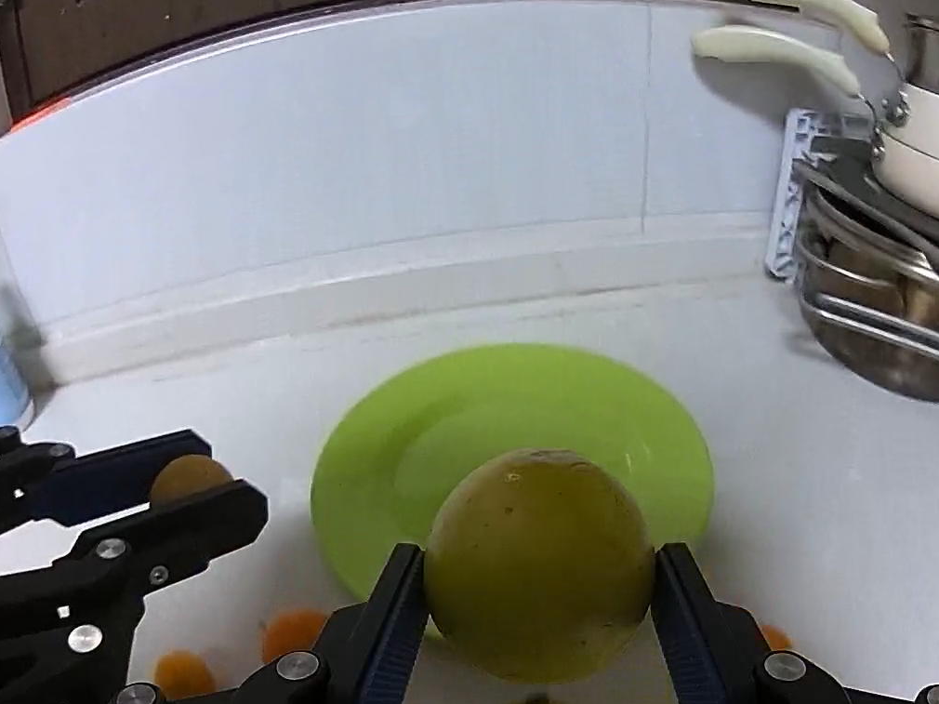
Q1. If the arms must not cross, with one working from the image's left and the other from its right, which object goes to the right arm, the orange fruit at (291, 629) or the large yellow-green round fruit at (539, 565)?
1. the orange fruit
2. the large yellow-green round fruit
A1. 2

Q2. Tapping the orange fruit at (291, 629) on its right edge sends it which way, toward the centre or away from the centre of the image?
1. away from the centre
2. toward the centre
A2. 1

